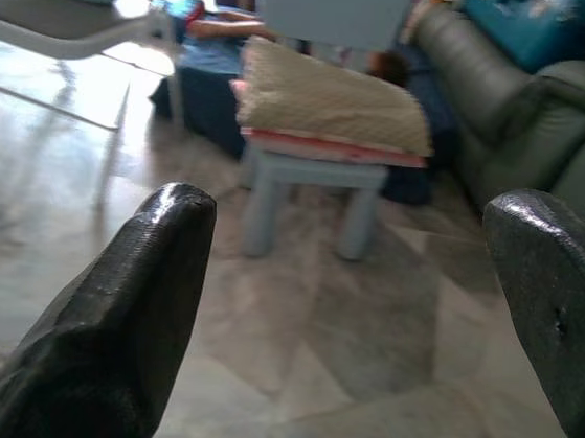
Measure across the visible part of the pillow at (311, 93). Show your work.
Actual size: about 41.4 cm
Edge pixels: (239, 83), (421, 109)
Size in the image = sqrt((421 - 239)^2 + (109 - 83)^2) = 184 px
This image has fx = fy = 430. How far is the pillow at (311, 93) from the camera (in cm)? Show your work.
Distance = focal length * actual size / size in the image = 430 * 41.4 / 184 = 96.8 cm
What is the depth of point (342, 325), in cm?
95.0
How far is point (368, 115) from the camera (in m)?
0.903
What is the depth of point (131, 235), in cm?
7.2
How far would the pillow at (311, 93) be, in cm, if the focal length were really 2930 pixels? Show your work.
Distance = focal length * actual size / size in the image = 2930 * 41.4 / 184 = 659.2 cm
